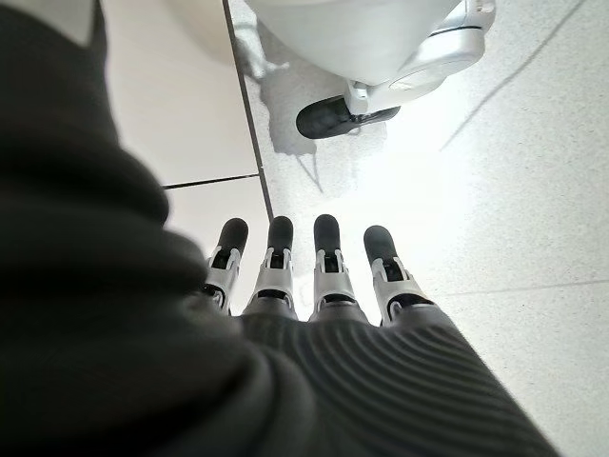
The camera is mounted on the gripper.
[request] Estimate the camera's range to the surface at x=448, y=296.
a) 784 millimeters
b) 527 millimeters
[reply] b) 527 millimeters
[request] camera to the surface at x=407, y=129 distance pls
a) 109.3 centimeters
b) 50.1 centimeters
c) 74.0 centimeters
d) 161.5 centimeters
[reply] b) 50.1 centimeters
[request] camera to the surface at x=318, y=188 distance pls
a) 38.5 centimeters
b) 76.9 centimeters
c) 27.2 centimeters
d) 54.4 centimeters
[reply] d) 54.4 centimeters
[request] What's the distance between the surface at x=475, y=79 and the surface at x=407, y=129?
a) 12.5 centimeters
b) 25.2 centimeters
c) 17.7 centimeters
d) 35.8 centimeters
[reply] a) 12.5 centimeters
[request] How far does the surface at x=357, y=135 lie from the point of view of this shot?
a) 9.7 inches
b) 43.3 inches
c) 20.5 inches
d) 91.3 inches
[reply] c) 20.5 inches
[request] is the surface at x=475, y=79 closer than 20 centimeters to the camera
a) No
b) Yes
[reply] a) No
